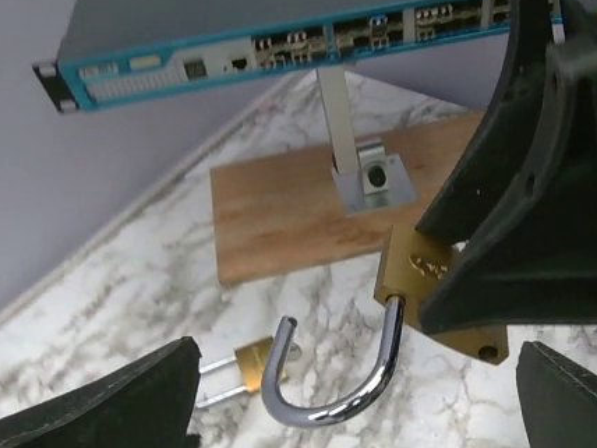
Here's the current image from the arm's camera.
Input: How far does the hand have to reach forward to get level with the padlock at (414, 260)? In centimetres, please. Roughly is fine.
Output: 9
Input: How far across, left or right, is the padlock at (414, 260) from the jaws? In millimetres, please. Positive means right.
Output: 22
